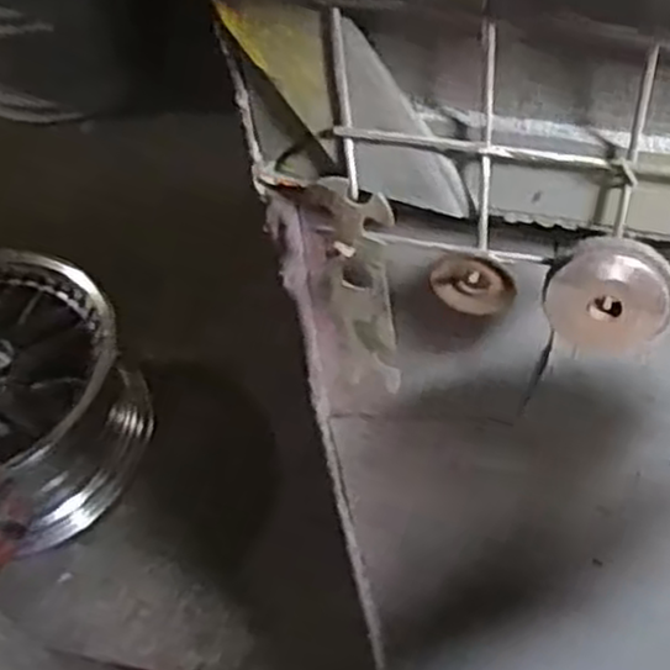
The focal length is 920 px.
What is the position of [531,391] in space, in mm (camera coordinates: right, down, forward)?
(110, 31, 496)

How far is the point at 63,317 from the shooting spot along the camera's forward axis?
1.517m

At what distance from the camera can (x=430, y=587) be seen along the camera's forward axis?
75.9 centimetres

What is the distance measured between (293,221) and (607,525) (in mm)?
306

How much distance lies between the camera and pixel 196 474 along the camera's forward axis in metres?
1.517

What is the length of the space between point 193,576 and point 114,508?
0.605 ft

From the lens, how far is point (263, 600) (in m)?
1.405

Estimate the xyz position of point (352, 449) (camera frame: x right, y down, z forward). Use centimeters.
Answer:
(1.4, 6.9, 57.0)

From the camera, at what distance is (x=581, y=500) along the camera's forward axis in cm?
57.4

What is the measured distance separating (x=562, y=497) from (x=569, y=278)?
0.270 m

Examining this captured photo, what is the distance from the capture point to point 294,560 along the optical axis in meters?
1.415

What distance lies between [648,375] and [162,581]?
3.695 feet

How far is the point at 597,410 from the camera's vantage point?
49.9 centimetres

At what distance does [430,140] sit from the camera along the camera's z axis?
0.336m

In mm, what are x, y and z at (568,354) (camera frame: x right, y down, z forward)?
(123, 10, 467)

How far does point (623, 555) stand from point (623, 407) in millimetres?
171

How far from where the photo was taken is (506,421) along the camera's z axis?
1.698ft
